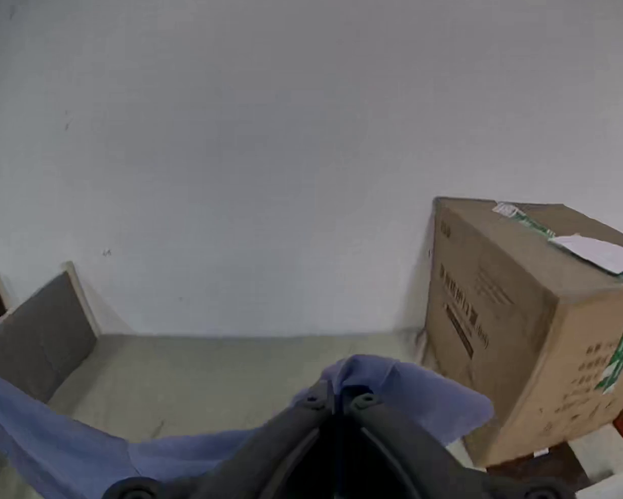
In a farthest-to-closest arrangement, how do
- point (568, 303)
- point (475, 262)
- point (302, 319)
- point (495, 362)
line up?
point (302, 319)
point (475, 262)
point (495, 362)
point (568, 303)

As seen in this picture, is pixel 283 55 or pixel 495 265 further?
pixel 283 55

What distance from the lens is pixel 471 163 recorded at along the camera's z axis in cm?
80.0

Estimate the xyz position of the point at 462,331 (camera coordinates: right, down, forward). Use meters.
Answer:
(0.397, 0.216, 0.669)

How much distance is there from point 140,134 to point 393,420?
3.510 feet

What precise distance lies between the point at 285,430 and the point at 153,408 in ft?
3.140

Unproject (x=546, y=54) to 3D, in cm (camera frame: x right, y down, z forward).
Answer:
(76.9, -68.2, 59.9)

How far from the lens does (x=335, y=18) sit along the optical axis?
2.183 feet

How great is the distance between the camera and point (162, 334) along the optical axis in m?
1.127

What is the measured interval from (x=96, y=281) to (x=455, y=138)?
1.509 meters

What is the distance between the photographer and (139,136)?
32.76 inches

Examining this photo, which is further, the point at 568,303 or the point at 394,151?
the point at 394,151

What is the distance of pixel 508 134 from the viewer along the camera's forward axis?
2.444 ft

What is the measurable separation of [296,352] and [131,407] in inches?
24.37

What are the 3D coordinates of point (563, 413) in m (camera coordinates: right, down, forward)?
(0.550, 0.357, 0.392)

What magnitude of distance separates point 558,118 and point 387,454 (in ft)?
3.823

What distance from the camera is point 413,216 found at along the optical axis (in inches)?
34.98

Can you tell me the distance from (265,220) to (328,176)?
0.805 ft

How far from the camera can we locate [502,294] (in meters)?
0.478

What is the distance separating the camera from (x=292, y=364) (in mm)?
917

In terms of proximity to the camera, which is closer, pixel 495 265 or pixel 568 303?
pixel 568 303

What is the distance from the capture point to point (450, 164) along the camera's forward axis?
810 millimetres

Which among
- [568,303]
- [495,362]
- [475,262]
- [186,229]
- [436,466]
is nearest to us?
[436,466]
